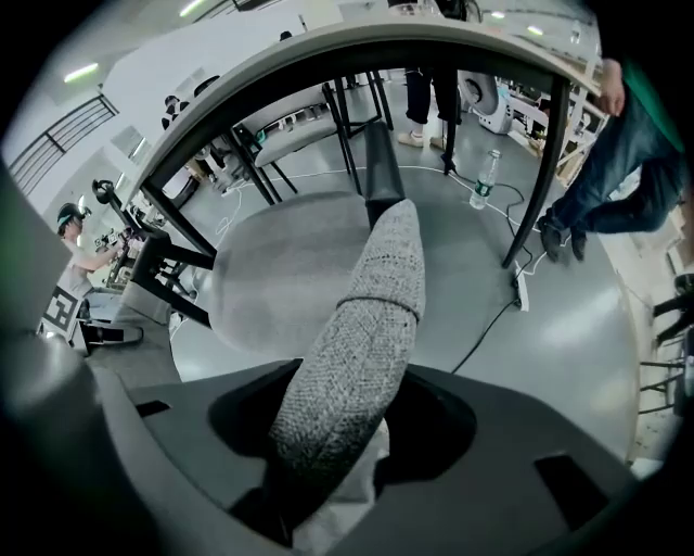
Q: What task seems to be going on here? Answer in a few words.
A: Holding a grey fabric item
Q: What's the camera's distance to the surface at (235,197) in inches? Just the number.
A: 58.0
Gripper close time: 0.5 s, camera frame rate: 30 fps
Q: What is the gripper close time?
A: The gripper close time is 0.5 s.
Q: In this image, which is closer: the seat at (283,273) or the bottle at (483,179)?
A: seat
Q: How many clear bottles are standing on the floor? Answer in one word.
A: One
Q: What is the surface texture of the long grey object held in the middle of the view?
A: It has a coarse, woven-looking knit texture.
